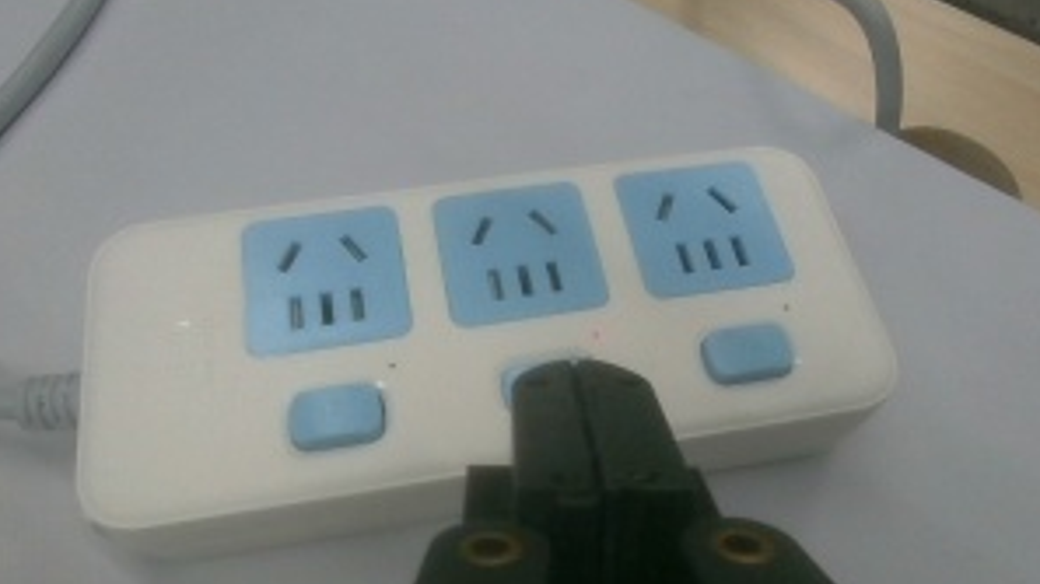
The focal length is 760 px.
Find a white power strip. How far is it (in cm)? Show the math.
Location: (313, 333)
Edges: (81, 400), (866, 298)
Apparent size = √((866 - 81)² + (400 - 298)²) = 792 px
True size ≈ 16.3 cm
Depth = focal length × true size / apparent size = 760 × 16.3 / 792 = 15.6 cm
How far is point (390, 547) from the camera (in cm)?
16.7
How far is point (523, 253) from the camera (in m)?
0.165
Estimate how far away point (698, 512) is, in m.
0.080
